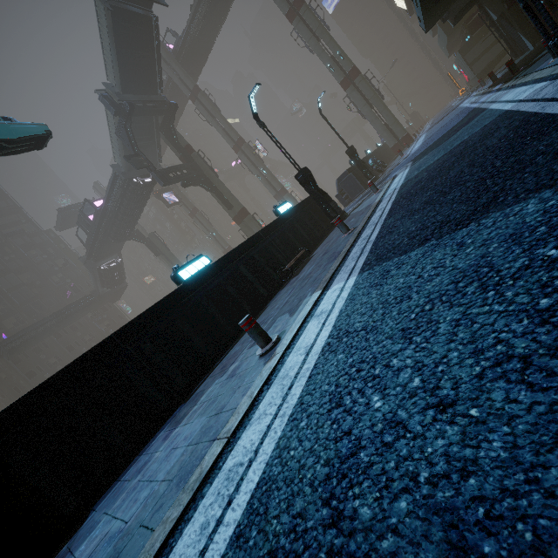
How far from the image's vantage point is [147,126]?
29.1 meters

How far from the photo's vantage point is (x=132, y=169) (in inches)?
1159

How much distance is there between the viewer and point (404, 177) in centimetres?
976

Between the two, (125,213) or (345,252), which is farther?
(125,213)

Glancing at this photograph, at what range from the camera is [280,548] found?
1331mm

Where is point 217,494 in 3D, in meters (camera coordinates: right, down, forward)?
(-0.46, 1.61, 2.09)

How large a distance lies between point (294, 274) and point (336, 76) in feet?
100

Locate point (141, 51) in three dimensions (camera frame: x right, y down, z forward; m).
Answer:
(-12.17, -20.12, 24.72)

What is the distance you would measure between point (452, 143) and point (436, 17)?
29.7ft

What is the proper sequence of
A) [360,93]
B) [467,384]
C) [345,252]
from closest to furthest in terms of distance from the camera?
[467,384] < [345,252] < [360,93]

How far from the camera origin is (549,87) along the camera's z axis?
197 inches

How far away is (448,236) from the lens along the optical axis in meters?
2.88

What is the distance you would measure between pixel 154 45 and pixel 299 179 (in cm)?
2436

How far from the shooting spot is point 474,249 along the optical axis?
2287 millimetres

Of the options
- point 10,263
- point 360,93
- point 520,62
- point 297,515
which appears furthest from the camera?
point 10,263

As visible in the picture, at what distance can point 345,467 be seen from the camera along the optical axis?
1440 millimetres

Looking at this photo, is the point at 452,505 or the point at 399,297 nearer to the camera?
the point at 452,505

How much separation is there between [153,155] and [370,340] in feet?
116

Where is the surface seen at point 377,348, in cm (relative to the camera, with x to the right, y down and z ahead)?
(76, 53, 213)

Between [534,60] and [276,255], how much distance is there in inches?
441

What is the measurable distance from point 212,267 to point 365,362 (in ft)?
21.5

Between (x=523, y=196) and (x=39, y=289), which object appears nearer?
(x=523, y=196)

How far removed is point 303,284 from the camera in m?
6.75
